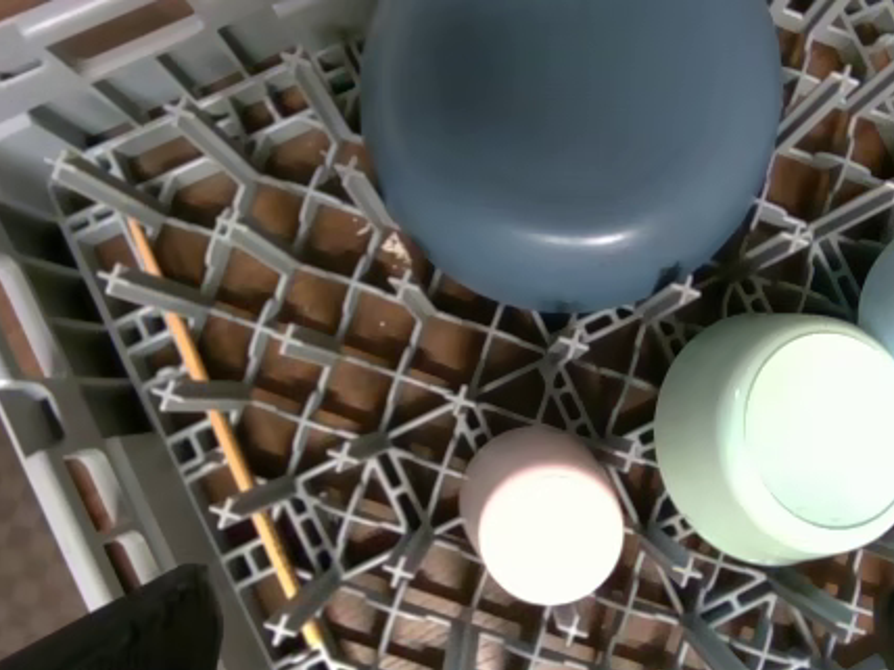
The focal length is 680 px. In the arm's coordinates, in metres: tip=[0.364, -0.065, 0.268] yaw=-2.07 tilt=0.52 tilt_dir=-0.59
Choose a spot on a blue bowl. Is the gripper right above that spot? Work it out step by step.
Blue bowl: pixel (571, 115)
Where the gripper would land: (518, 502)
Error right in the image ≈ 0.020 m
Error up in the image ≈ 0.157 m
Image right, in the arm's axes = (cos(yaw), sin(yaw)) = (cos(-2.07), sin(-2.07)) = (-0.479, -0.878)
Image up, in the arm's axes = (-sin(yaw), cos(yaw)) = (0.878, -0.479)
Move = error right · image right + error up · image up = 0.020 · (-0.479, -0.878) + 0.157 · (0.878, -0.479) = (0.128, -0.093) m
Target = tip + move = (0.364, -0.065) + (0.128, -0.093) = (0.492, -0.158) m
Distance to move = √(0.128² + (-0.093)²) = 0.158 m
Lined up (within 0.02 m)? 0.158 ≥ 0.02, so no
